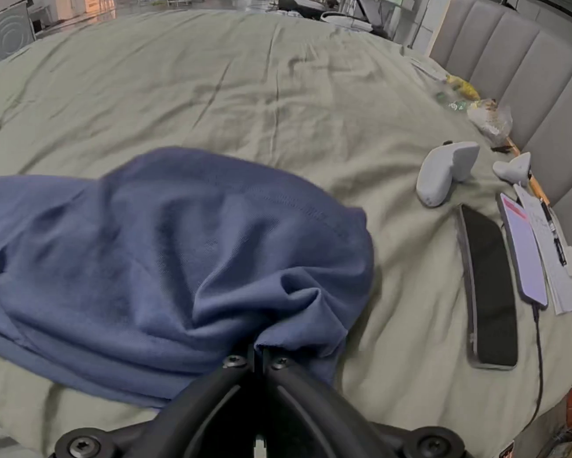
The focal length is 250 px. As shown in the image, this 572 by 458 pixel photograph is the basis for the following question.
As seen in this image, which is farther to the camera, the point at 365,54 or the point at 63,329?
the point at 365,54

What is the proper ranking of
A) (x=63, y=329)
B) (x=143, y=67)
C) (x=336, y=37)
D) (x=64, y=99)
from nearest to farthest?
(x=63, y=329) < (x=64, y=99) < (x=143, y=67) < (x=336, y=37)

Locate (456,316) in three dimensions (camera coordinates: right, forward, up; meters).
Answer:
(0.138, 0.163, -0.067)

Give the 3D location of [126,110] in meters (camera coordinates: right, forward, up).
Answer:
(-0.179, 0.225, 0.139)

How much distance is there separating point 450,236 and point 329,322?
0.173 m

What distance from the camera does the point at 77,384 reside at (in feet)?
0.282

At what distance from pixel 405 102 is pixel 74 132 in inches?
18.75

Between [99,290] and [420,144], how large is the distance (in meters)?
0.365

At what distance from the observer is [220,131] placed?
8.85 inches

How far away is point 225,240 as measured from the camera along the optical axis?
0.129 m

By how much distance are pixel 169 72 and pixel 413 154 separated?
34.8 centimetres

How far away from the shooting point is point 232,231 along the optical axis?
0.428 ft

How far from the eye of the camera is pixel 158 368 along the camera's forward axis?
0.100 metres

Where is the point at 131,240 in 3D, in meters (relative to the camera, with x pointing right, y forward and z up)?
(-0.090, 0.127, -0.006)

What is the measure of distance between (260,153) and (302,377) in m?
0.187

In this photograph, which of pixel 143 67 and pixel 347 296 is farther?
pixel 143 67

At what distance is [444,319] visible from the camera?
16.0 cm

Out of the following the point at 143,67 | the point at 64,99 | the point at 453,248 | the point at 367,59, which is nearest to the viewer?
the point at 453,248

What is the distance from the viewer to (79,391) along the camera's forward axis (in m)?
0.086

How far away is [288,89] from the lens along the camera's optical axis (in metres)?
0.299

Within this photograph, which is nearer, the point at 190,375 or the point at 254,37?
the point at 190,375

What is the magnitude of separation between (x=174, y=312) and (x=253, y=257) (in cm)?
4.8

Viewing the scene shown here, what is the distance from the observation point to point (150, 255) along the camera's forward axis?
0.398ft
